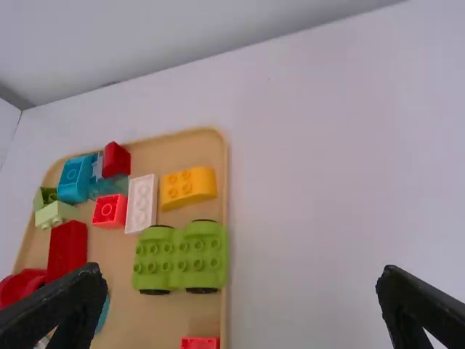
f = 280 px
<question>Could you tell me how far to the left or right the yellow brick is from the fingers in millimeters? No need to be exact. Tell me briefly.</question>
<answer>47 mm left or so.</answer>
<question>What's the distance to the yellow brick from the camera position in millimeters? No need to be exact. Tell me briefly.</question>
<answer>I'd say 287 mm.</answer>
